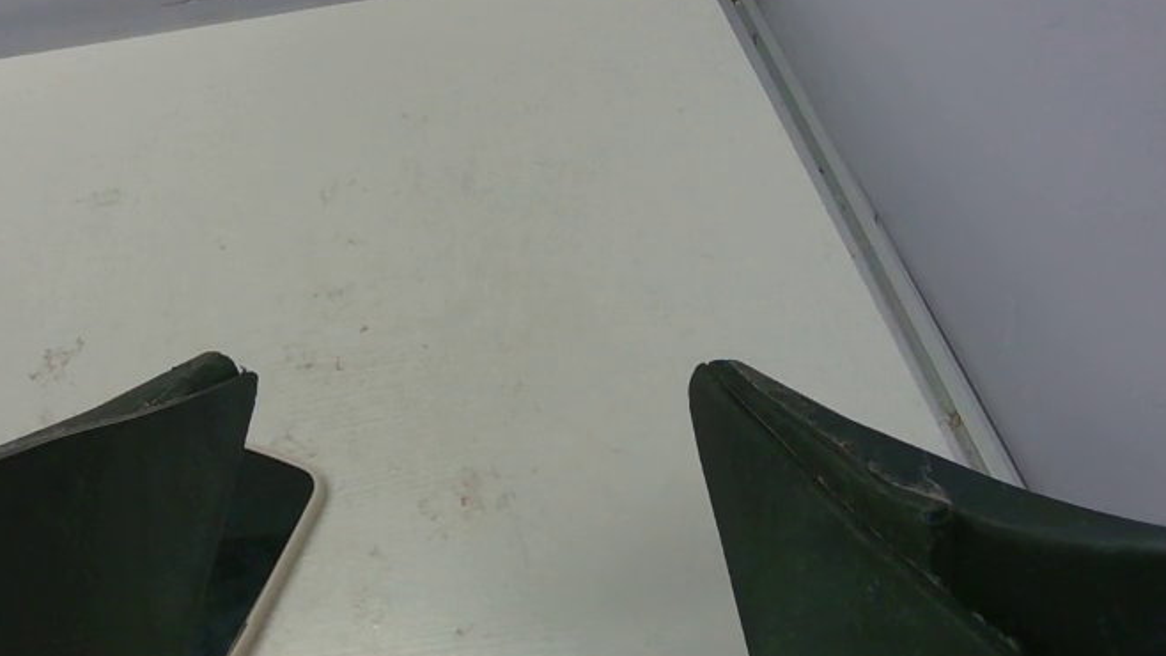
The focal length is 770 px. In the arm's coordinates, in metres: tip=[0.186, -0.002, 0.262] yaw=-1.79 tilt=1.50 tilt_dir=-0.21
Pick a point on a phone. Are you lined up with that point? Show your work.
Phone: at (280, 492)
Going straight down, the gripper lands at: (532, 637)
Error right in the image: about -0.133 m
Error up in the image: about 0.073 m
Image right, in the arm's axes = (cos(yaw), sin(yaw)) = (cos(-1.79), sin(-1.79)) = (-0.217, -0.976)
Image up, in the arm's axes = (-sin(yaw), cos(yaw)) = (0.976, -0.217)
Move = error right * image right + error up * image up = -0.133 * (-0.217, -0.976) + 0.073 * (0.976, -0.217) = (0.100, 0.114) m
Target = tip + move = (0.186, -0.002) + (0.100, 0.114) = (0.286, 0.112) m
Length of the move = sqrt(0.100^2 + 0.114^2) = 0.152 m
Lined up (within 0.02 m)? 0.152 >= 0.02, so no
